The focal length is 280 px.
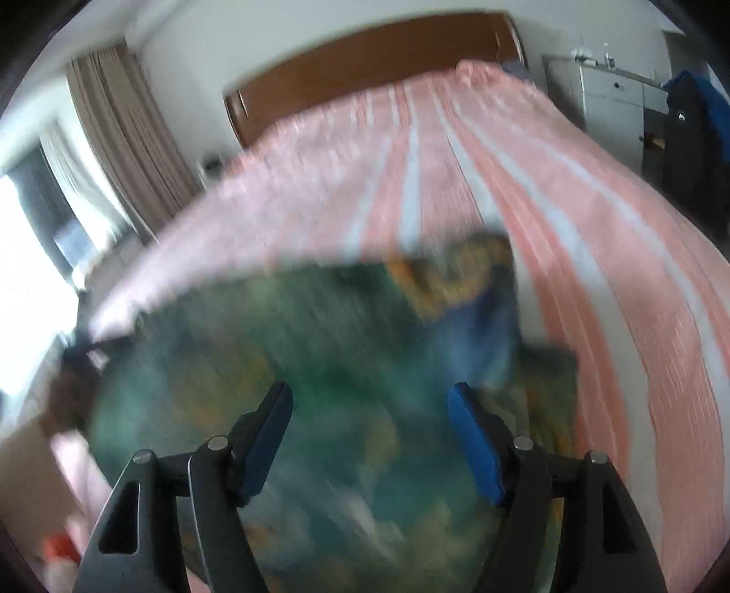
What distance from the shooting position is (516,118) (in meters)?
0.634

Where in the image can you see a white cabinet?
[607, 105]

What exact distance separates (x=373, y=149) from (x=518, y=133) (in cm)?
39.7

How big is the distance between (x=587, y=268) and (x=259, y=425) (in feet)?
0.920

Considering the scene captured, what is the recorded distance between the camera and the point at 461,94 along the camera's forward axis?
90.5 cm

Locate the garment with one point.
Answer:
[346, 365]

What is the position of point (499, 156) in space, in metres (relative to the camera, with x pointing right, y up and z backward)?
(0.251, 0.302, -0.436)

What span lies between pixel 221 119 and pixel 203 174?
43.4 cm

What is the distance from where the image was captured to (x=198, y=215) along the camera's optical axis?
82.5 centimetres

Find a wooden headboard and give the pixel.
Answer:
[365,59]

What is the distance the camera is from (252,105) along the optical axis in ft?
4.225

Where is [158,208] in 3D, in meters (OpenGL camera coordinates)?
(-1.595, 0.807, -1.591)

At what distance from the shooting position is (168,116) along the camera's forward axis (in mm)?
1378

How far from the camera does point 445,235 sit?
307mm

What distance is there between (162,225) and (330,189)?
1895 mm

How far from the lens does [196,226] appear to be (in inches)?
29.03

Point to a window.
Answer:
(38, 251)

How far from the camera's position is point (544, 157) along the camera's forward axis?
1.255ft

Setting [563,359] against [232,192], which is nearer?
[563,359]

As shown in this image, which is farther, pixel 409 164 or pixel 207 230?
pixel 207 230

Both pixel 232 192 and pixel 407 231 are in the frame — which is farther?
pixel 232 192
